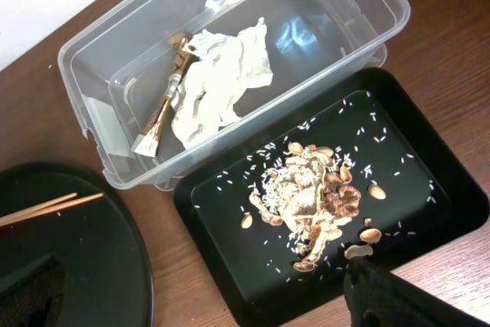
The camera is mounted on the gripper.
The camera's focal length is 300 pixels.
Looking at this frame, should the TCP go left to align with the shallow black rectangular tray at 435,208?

No

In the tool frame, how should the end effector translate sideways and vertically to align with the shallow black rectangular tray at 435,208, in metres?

right 0.245 / down 0.102

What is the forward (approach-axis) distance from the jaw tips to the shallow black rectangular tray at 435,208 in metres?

0.193

